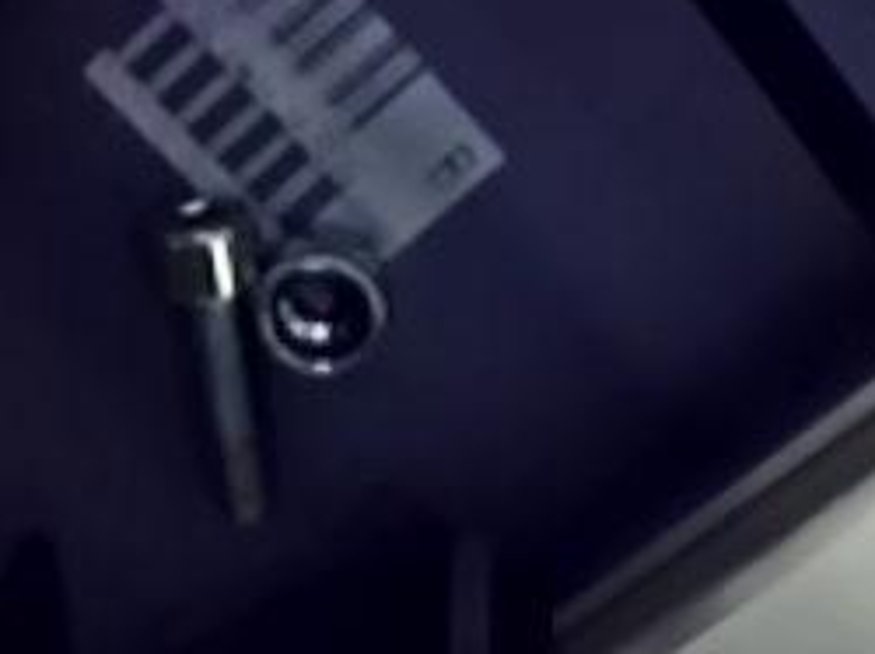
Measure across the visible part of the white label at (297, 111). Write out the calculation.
Actual span ≈ 3.4 cm
Endpoints: (218, 191), (386, 23)
Apparent span = √((386 - 218)² + (191 - 23)²) = 238 px
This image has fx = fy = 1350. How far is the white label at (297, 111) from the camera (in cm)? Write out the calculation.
Distance from the camera = focal length · actual span / apparent span = 1350 · 3.4 / 238 = 19.3 cm
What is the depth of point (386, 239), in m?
0.191
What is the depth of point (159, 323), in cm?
19.4
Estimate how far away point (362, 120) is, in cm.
18.2
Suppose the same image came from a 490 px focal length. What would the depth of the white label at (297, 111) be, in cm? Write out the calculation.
Distance from the camera = focal length · actual span / apparent span = 490 · 3.4 / 238 = 7.0 cm
